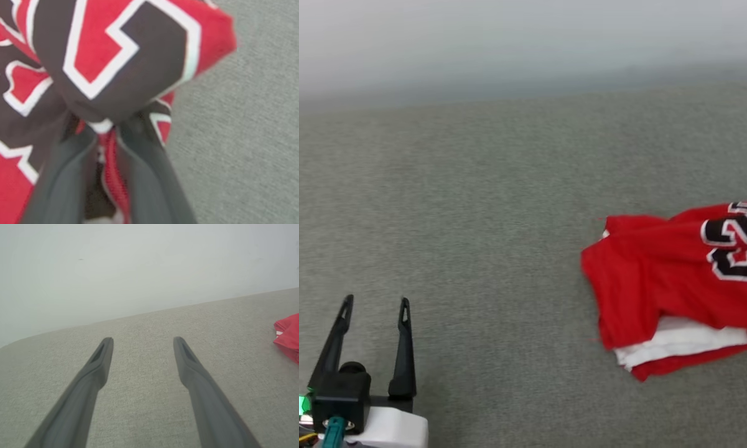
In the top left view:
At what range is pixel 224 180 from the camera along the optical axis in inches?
8.80

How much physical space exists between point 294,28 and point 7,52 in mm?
234

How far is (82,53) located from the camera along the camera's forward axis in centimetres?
8.1

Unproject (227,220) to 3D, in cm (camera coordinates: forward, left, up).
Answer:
(21.8, -4.6, -6.4)

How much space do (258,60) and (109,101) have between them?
19.9cm

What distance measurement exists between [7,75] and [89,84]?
44 millimetres

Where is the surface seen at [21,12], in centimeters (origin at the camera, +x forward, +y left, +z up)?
(9.0, 3.7, 2.9)

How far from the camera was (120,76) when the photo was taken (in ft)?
0.260

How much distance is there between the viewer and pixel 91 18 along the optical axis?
0.273 feet

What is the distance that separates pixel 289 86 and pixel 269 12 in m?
0.062

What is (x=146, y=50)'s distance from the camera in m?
0.079

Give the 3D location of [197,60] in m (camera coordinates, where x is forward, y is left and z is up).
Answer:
(0.082, -0.011, 0.013)

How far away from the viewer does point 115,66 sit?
0.079m

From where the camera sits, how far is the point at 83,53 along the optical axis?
8.1cm

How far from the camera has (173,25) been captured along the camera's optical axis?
79 mm

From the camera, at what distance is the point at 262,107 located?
0.803 feet
